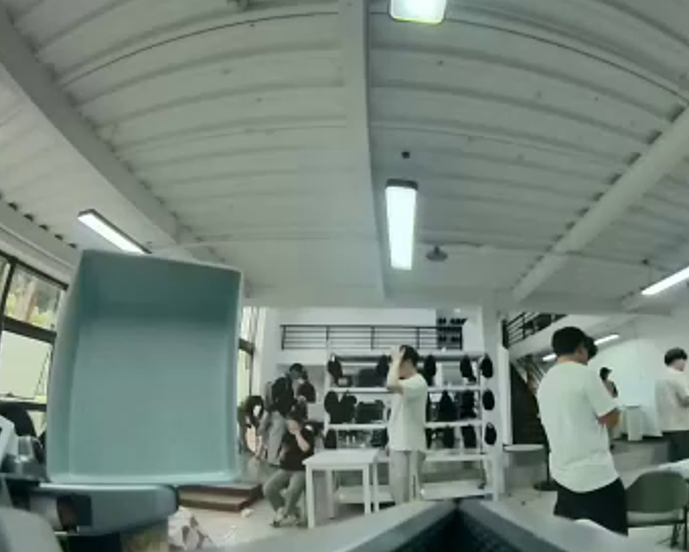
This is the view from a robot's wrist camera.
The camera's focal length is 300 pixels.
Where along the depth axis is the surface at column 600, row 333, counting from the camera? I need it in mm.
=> ~4464mm
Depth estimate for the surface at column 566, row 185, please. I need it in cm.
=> ~209.6cm
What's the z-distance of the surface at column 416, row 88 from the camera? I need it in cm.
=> ~174.9cm
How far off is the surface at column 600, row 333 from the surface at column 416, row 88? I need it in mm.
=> ~5702mm
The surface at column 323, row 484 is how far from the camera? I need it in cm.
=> ~314.9cm
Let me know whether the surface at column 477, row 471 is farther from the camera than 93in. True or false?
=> true
